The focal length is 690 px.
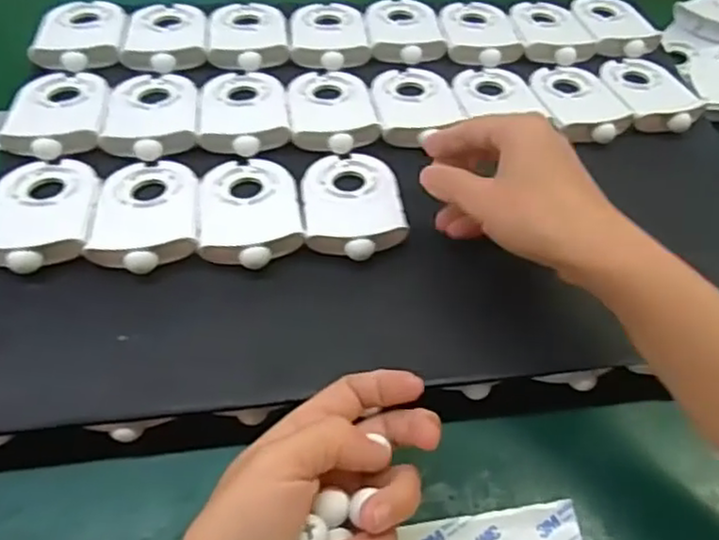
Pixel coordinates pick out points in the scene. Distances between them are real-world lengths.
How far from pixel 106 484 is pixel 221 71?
29.3 centimetres

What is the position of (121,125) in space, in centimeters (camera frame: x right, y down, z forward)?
(-14.9, -9.2, 45.9)

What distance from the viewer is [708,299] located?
0.279 meters

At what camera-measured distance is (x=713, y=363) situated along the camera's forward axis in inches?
10.97

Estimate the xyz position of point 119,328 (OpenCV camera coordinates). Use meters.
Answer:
(-0.124, 0.030, 0.383)

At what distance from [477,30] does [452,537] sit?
0.384 meters

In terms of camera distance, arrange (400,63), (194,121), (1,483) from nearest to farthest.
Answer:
(1,483), (194,121), (400,63)

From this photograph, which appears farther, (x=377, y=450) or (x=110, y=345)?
(x=110, y=345)

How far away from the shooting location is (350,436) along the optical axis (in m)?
0.290

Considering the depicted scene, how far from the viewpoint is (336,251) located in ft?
1.328

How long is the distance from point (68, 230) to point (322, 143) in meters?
0.158

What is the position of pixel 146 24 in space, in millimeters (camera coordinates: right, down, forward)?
(-159, -188, 544)

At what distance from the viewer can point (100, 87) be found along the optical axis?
0.501 m

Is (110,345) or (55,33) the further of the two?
(55,33)

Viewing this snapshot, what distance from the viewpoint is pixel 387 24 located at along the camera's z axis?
0.546 metres

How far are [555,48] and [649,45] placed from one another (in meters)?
0.087

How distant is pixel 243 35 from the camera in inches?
20.90

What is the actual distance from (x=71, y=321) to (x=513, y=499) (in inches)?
9.72

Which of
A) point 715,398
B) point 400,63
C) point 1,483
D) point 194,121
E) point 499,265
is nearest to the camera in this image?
point 715,398

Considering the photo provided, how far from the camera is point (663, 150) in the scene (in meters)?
0.468

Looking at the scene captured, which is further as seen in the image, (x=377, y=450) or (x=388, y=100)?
(x=388, y=100)

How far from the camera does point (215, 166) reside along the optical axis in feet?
1.474

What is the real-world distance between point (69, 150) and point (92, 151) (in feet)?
0.044
